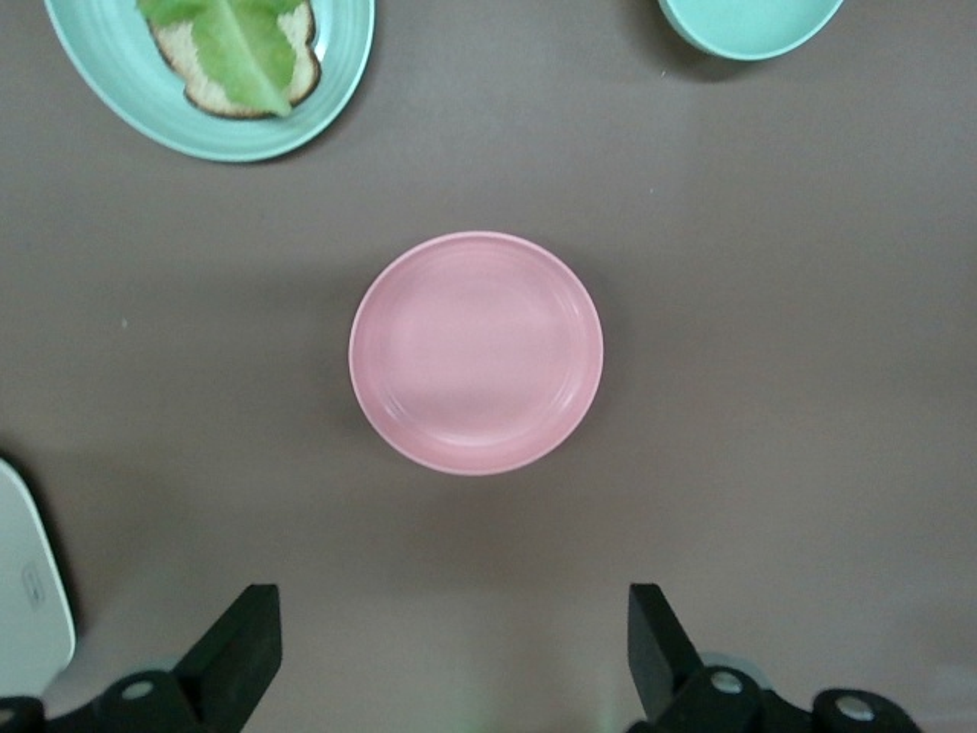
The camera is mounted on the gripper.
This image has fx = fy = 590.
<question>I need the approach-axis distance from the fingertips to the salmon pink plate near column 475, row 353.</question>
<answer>32.2cm</answer>
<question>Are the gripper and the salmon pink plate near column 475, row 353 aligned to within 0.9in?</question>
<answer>no</answer>
